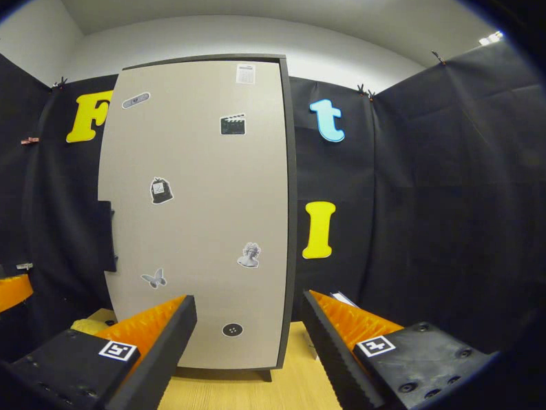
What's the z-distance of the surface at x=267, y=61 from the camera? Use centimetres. Roughly 33.2 centimetres from the viewpoint.
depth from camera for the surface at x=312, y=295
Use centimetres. It's about 13.8 centimetres away.
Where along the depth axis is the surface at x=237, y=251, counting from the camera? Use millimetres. It's about 333 millimetres away.
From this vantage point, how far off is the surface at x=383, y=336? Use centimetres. Roughly 7.5 centimetres from the viewpoint.
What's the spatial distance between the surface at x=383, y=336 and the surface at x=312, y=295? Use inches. approx 2.7 inches
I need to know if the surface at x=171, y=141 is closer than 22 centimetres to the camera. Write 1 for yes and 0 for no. 0
